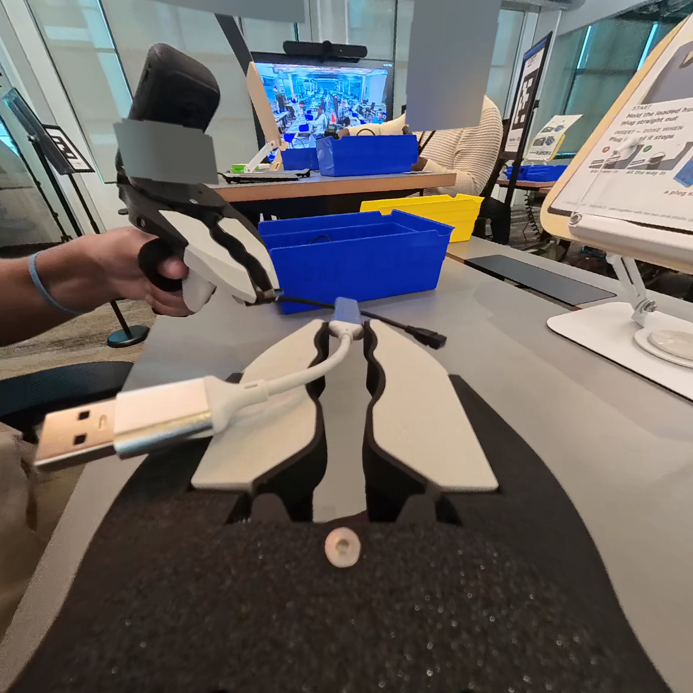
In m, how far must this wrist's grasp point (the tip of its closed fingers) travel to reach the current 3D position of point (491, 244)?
0.740

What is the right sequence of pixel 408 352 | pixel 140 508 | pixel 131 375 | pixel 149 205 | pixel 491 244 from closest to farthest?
pixel 140 508 → pixel 408 352 → pixel 149 205 → pixel 131 375 → pixel 491 244

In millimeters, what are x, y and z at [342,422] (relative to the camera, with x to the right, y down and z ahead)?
(-3, 68, 259)

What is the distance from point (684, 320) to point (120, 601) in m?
0.579

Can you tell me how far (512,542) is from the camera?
5.4 cm

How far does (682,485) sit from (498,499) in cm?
25.2

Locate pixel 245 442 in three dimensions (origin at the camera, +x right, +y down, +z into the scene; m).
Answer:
(-0.025, 0.024, 0.072)

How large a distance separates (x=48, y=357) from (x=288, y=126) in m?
3.241

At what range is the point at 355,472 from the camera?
8.58 inches

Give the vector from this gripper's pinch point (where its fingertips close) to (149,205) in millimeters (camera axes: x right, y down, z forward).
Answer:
(-140, -91, 64)

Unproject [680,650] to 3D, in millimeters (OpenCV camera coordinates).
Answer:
(155, 141, 135)

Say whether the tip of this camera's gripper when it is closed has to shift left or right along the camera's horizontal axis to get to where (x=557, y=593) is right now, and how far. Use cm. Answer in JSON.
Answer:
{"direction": "right", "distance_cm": 3.3}

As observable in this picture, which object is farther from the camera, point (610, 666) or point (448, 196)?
point (448, 196)

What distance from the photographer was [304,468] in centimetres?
7.0

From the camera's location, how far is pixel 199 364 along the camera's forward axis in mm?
342

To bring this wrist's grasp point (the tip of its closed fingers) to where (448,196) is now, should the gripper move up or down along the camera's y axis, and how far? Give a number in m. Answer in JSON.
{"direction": "up", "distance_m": 0.387}

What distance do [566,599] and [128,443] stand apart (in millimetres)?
83

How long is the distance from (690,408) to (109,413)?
1.338ft

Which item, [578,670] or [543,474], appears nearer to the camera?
[578,670]

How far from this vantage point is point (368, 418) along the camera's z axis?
0.079 m

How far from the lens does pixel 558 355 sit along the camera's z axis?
0.331 meters

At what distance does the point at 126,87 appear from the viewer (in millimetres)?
3691

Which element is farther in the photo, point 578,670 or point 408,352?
point 408,352

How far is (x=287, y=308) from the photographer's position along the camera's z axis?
436 millimetres

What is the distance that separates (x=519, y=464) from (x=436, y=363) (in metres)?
0.040

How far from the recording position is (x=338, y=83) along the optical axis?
330.6cm

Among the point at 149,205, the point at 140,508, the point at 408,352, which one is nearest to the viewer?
the point at 140,508
